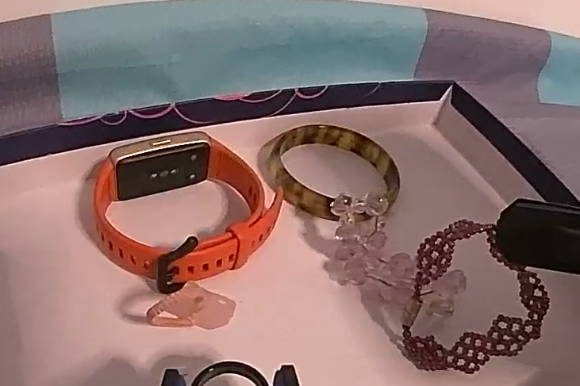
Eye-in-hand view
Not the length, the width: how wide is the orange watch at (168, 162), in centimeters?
6.7 cm
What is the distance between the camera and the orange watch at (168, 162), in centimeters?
19.4 cm
